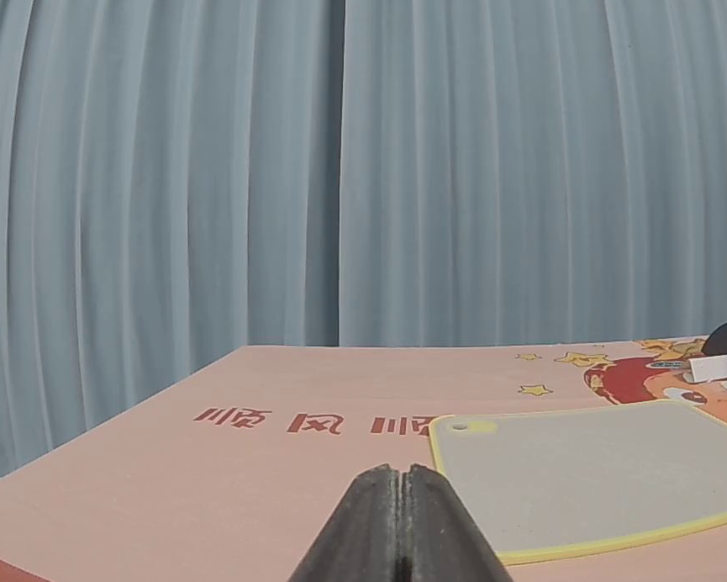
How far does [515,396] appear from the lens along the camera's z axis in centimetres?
44.4

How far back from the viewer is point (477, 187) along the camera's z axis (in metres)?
1.125

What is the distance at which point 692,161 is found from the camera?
103.6 centimetres

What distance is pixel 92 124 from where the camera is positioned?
122.6 cm

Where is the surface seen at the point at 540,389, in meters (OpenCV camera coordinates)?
(0.196, 0.112, 0.458)

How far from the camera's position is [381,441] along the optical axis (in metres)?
0.354

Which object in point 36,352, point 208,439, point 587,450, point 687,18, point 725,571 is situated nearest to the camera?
point 725,571

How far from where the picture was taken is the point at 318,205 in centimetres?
116.0

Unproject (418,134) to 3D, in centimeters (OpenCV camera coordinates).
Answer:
(15.0, -41.9, 111.3)

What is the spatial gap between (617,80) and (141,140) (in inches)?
56.63

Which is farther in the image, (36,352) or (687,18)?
(36,352)

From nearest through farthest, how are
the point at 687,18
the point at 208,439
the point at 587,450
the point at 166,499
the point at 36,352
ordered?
1. the point at 166,499
2. the point at 587,450
3. the point at 208,439
4. the point at 687,18
5. the point at 36,352

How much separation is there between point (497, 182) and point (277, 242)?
0.616 m

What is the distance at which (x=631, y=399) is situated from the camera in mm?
400

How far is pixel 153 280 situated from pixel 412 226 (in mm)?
792

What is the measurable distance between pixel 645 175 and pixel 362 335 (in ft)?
3.044

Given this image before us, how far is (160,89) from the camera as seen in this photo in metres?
1.199

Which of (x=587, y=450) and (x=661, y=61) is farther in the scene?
(x=661, y=61)

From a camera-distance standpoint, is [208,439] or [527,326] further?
[527,326]

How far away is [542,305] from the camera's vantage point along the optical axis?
1126 mm

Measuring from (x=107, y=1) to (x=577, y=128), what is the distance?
1601 millimetres

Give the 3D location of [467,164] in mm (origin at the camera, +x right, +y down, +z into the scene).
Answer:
(286, -342, 1131)

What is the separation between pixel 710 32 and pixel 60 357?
7.858ft
